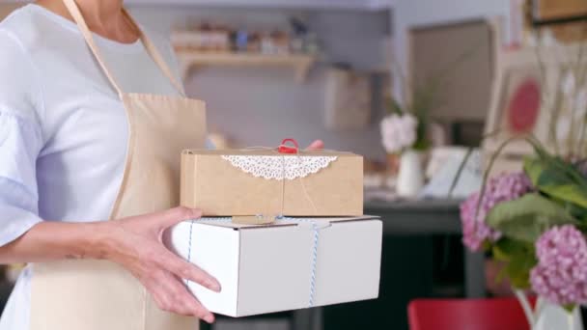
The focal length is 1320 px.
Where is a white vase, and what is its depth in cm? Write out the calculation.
Position in the image: (409, 175)
Edge pixels: (407, 196), (412, 150)
Size in the image = √((412 − 407)² + (196 − 150)²) = 46 px
Actual size ≈ 16.0 cm
Depth = focal length × actual size ÷ size in the image = 1320 × 16.0 ÷ 46 = 459.1 cm
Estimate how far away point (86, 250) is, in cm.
169.2
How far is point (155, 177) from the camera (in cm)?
183.9
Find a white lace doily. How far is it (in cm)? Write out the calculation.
Position in the image: (280, 165)
Edge pixels: (222, 157), (334, 160)
Size in the image = √((334 − 222)² + (160 − 157)²) = 112 px
Actual size ≈ 14.9 cm
Depth = focal length × actual size ÷ size in the image = 1320 × 14.9 ÷ 112 = 175.6 cm
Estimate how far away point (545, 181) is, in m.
2.182
